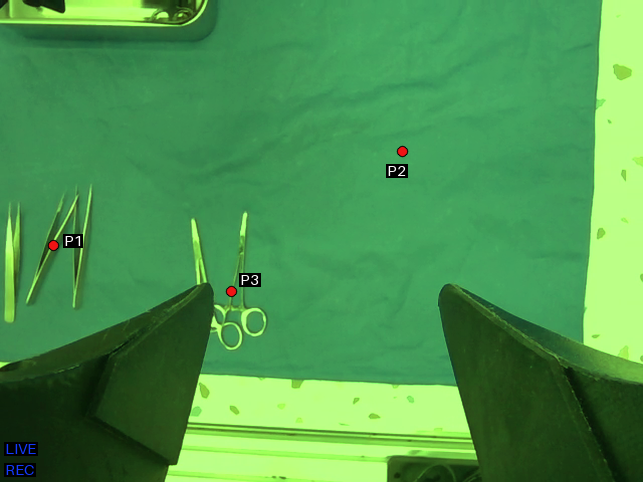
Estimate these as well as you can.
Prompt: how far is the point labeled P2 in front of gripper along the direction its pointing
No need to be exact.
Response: Estimated 0.24 m.

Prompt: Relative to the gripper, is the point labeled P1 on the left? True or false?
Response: True

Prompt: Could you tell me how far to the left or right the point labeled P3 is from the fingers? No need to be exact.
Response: 0.10 m left, approximately.

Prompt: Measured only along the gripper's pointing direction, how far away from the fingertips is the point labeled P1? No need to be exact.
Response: It's 0.19 m.

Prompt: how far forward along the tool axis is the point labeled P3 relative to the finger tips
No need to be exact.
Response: 0.15 m ahead.

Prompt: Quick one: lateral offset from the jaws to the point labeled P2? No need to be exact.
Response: 0.07 m right, roughly.

